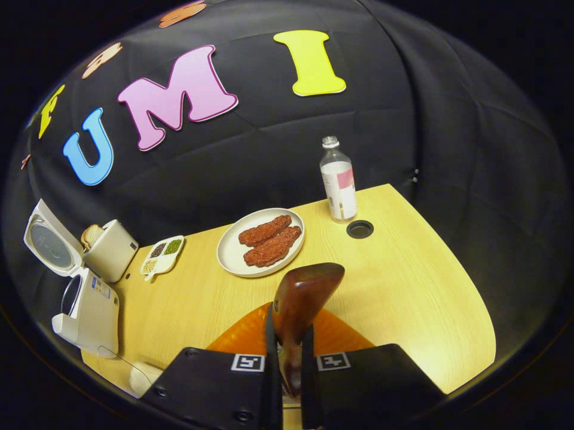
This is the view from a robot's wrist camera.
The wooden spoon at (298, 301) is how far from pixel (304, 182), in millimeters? That's roughly 555 millimeters.
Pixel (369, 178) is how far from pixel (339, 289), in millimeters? That's roughly 500 millimeters.
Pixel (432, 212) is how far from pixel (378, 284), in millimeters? That's roughly 563 millimeters.
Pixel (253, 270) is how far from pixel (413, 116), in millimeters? That's roughly 751 millimeters.
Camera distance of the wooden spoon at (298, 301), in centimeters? Estimated at 7.8 centimeters.
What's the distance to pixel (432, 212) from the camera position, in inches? Approximately 23.3 inches.
